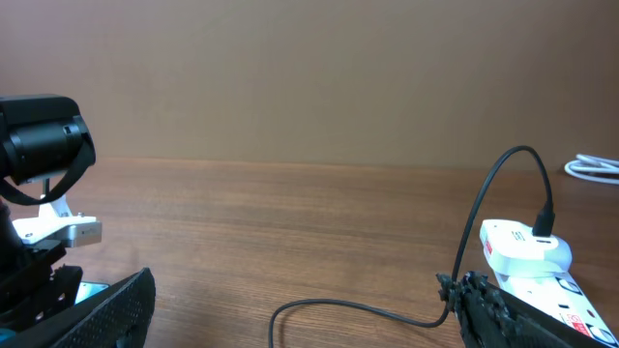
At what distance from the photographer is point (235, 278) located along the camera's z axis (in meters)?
0.358

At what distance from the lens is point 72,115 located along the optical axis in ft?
0.854

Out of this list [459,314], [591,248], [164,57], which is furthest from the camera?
[164,57]

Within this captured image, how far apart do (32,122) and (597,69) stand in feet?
2.393

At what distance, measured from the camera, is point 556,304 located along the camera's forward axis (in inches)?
10.74

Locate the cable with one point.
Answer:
[388, 311]

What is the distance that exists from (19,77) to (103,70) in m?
0.236

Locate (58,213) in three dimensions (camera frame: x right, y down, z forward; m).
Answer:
(-0.245, 0.040, 0.306)

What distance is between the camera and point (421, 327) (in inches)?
11.33

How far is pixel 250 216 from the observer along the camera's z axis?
48.1 centimetres

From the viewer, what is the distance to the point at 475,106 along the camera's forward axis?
553 mm

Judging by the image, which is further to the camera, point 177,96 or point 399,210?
point 177,96

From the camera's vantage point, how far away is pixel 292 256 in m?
0.389

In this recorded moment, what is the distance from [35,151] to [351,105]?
1.564 ft

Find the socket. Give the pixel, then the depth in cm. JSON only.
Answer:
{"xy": [527, 253], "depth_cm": 29.5}

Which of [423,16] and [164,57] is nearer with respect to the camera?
[423,16]

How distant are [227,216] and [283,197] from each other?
0.324 feet

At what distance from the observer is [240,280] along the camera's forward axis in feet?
1.163

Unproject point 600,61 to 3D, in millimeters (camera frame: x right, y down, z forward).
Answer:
(462, -176, 490)
